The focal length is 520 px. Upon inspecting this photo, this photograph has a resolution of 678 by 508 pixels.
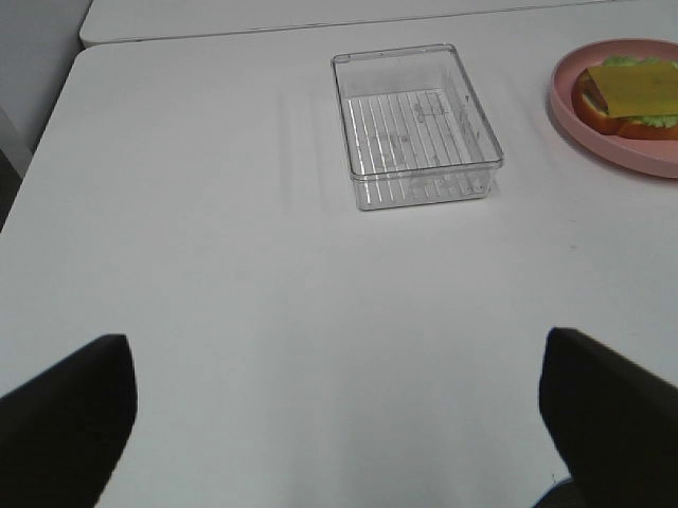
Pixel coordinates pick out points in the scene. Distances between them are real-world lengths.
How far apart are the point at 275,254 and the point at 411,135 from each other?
201mm

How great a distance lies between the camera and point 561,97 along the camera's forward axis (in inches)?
22.04

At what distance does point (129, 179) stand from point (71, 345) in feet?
0.60

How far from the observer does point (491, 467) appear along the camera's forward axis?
0.33 metres

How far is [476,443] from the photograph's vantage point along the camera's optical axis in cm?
34.3

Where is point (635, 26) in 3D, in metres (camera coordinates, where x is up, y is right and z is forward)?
(0.255, 0.373, 0.660)

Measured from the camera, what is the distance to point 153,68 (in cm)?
64.9

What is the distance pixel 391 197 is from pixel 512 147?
0.15 metres

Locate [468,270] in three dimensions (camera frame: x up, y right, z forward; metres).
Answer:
(-0.033, 0.109, 0.434)

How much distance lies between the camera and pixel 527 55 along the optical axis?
2.073 feet

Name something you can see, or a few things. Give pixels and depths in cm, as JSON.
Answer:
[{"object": "tray", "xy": [418, 127], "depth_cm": 55.6}, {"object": "plate", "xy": [625, 148], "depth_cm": 48.1}]

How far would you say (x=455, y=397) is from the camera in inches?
14.31

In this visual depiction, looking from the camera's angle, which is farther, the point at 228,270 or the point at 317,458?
the point at 228,270

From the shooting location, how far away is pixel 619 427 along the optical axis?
0.304ft

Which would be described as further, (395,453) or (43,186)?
(43,186)

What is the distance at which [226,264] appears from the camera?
1.473ft

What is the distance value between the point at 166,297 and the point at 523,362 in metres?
0.28

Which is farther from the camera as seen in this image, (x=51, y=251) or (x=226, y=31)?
(x=226, y=31)
